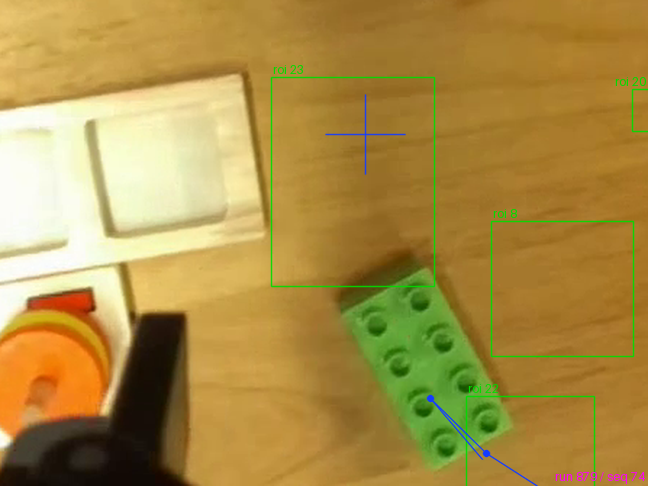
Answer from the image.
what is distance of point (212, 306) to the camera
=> 357 mm
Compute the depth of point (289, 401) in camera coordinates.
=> 367 mm
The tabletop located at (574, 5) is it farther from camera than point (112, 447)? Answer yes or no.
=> yes
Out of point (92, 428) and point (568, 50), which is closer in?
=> point (92, 428)
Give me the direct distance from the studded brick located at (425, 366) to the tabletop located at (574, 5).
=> 129 mm
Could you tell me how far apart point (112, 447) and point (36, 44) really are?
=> 242 mm
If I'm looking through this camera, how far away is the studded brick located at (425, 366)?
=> 350 mm
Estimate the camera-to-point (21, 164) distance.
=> 336 mm
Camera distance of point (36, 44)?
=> 332 mm
